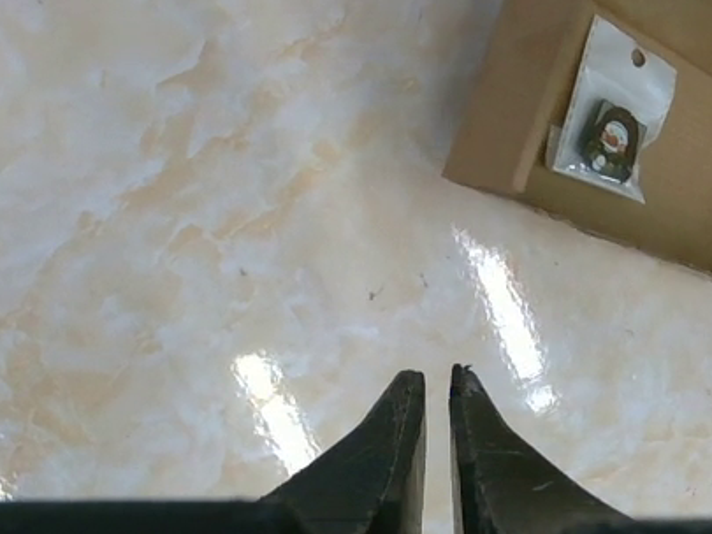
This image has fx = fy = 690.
the surface at (603, 20) camera distance:
11.0 in.
the surface at (188, 257) z-depth:
10.9 in.
the surface at (290, 243) depth from viewpoint:
11.2 in.
Distance (the surface at (593, 476), the surface at (188, 257)):
8.6 in.
